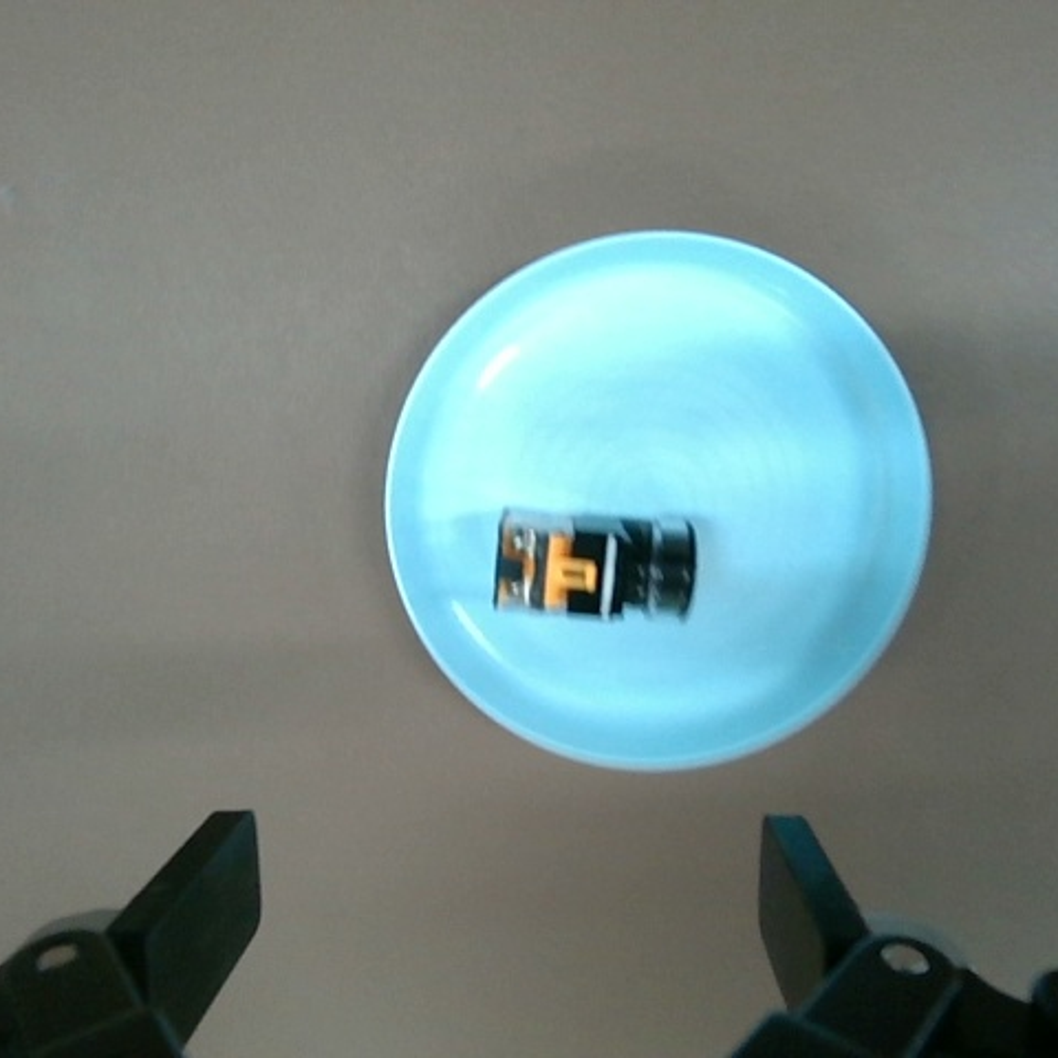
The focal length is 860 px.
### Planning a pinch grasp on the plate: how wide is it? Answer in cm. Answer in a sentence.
The real-world width of the plate is close to 18.7 cm.

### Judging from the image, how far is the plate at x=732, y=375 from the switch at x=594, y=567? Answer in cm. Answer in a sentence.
Between the plate and the switch, the distance is 8.4 cm.

